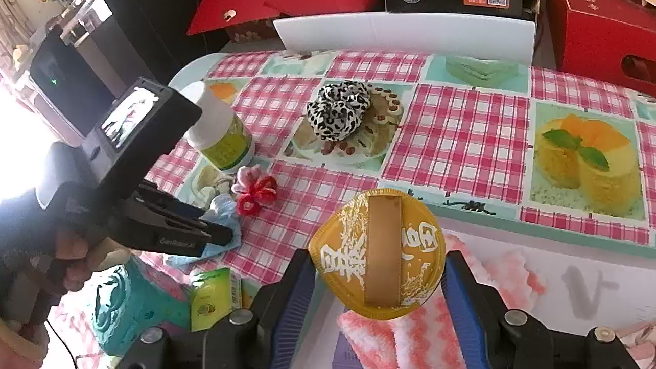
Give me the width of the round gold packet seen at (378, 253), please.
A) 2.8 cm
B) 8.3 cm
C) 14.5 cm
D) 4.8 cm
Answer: D)
